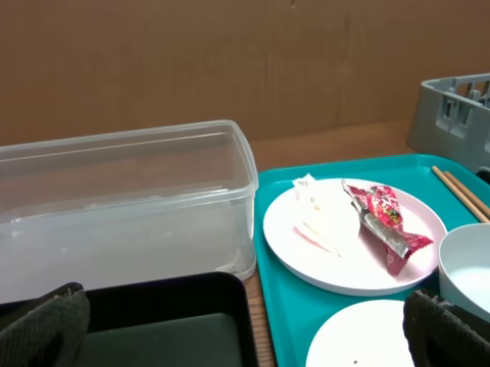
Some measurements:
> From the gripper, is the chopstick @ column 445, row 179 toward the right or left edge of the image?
right
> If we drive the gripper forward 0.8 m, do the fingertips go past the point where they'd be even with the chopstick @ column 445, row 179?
yes
